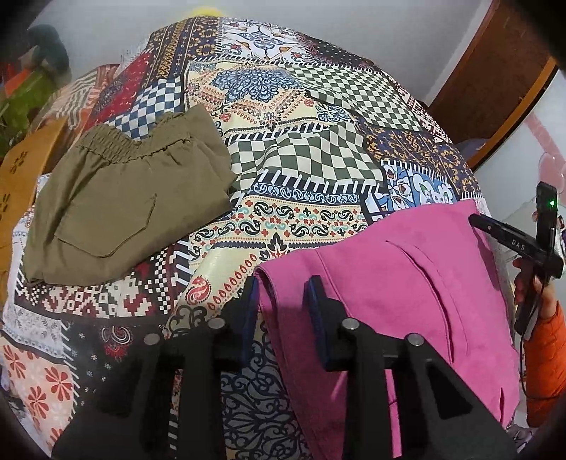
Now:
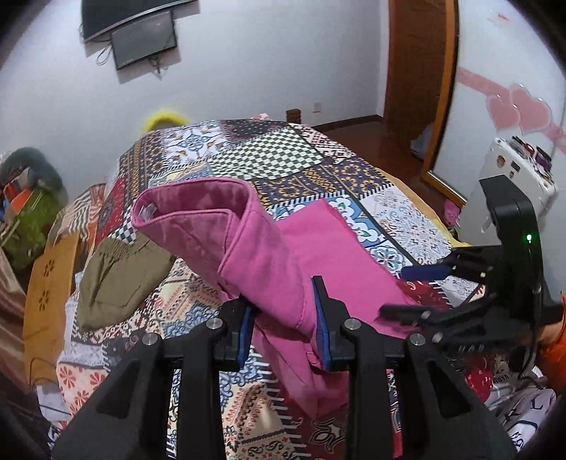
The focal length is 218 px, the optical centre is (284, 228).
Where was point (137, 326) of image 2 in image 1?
[129, 311]
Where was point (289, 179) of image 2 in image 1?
[389, 133]
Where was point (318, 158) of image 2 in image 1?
[417, 125]
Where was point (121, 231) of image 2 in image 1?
[126, 119]
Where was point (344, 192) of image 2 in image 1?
[446, 180]
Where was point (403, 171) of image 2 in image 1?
hidden
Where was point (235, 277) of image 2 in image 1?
moved
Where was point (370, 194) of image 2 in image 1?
[469, 196]
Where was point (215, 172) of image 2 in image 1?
[299, 80]
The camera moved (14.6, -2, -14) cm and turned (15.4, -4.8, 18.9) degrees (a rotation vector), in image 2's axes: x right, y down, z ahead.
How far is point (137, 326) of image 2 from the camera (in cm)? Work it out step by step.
Match in image 1: (129, 311)
Lens distortion: too large to triangulate
Estimated depth ≈ 24.8 cm
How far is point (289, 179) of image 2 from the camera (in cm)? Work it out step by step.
Match in image 1: (389, 133)
Lens distortion: too large to triangulate
Estimated depth ≈ 48.3 cm
